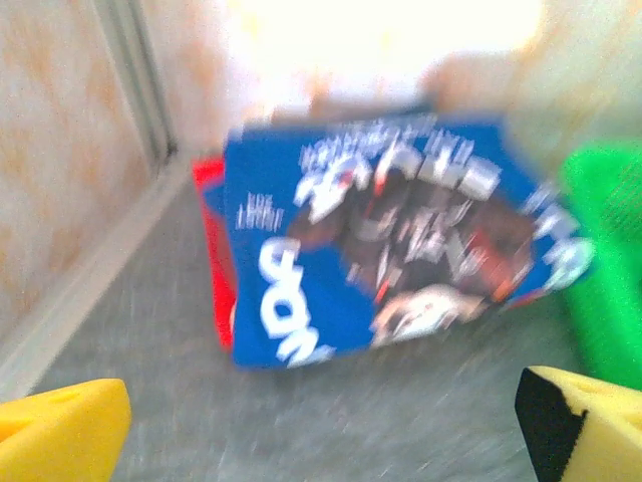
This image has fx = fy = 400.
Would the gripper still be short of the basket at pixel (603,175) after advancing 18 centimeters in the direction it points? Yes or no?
Yes.
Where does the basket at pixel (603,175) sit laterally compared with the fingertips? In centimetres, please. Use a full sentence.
The left/right gap between the gripper fingers and the basket at pixel (603,175) measures 25 centimeters right.
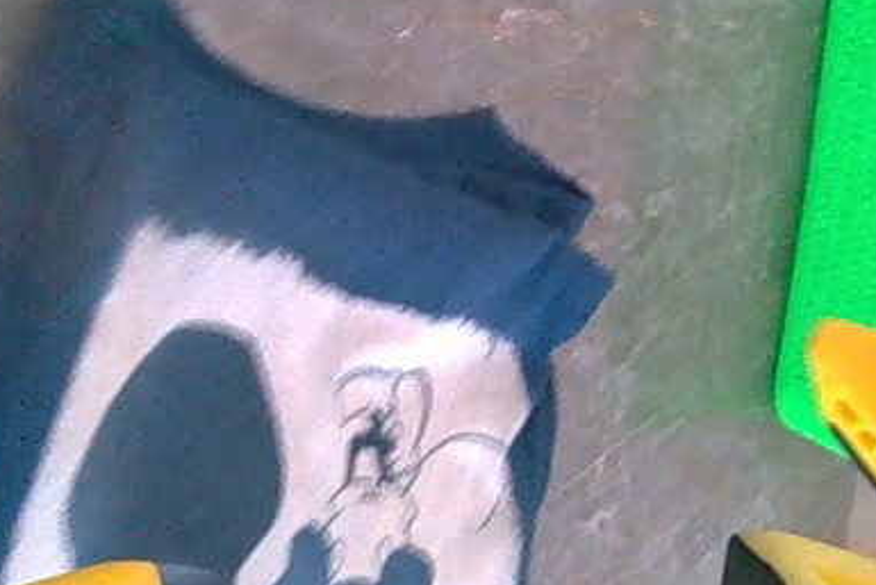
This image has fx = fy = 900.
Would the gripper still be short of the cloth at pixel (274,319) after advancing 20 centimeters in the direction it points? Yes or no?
No.
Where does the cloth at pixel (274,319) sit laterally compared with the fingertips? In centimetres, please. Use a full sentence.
The left/right gap between the gripper fingers and the cloth at pixel (274,319) measures 4 centimeters left.
